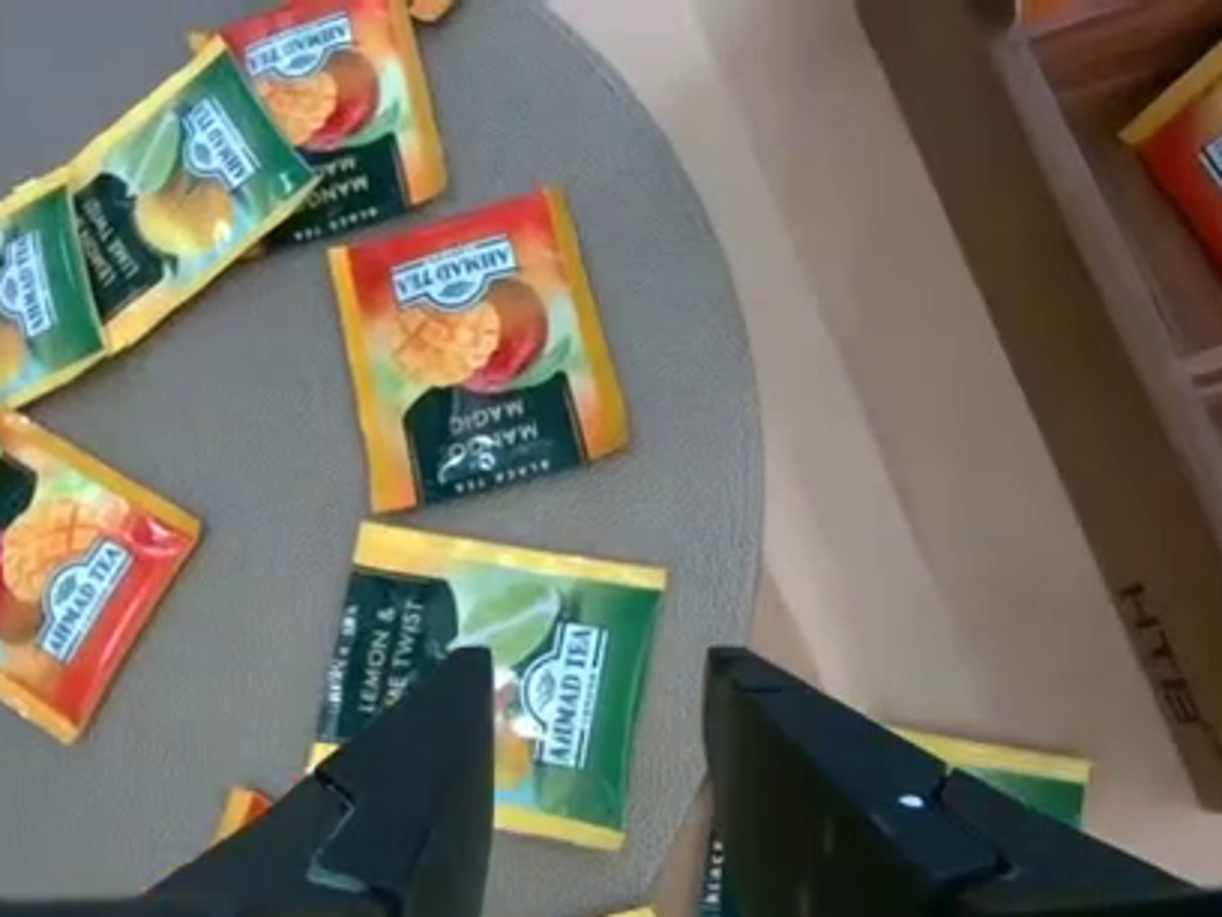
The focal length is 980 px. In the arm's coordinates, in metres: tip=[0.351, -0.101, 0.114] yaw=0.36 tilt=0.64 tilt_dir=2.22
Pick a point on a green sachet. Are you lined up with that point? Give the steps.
Green sachet: at (576, 696)
Spot straight below the gripper: (682, 747)
Offset right in the picture ≈ -0.022 m
Offset up in the picture ≈ 0.012 m
Picture right, in the arm's axes = (cos(yaw), sin(yaw)) = (cos(0.36), sin(0.36)) = (0.936, 0.352)
Picture up, in the arm's axes = (-sin(yaw), cos(yaw)) = (-0.352, 0.936)
Move = offset right × picture right + offset up × picture up = -0.022 × (0.936, 0.352) + 0.012 × (-0.352, 0.936) = (-0.025, 0.003) m
Target = tip + move = (0.351, -0.101) + (-0.025, 0.003) = (0.326, -0.098) m
Length of the move = √((-0.025)² + 0.003²) = 0.025 m
Lined up (within 0.02 m)? 0.025 ≥ 0.02, so no
